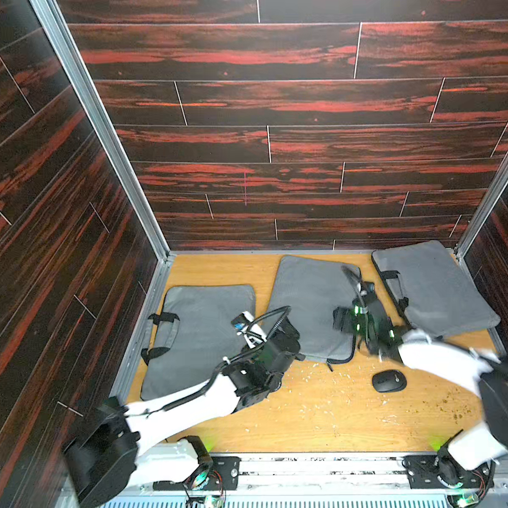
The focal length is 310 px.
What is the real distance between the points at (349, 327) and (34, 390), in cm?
72.1
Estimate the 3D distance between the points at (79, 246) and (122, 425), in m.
0.54
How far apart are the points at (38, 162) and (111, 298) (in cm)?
39.7
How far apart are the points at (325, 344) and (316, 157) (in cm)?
56.1
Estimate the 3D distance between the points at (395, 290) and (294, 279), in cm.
35.0
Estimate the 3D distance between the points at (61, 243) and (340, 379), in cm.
79.7
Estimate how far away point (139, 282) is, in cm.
109.0
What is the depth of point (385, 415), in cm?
83.8
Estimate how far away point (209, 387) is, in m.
0.53
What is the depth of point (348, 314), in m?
0.80
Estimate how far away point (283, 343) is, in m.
0.61
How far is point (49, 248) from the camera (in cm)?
69.4
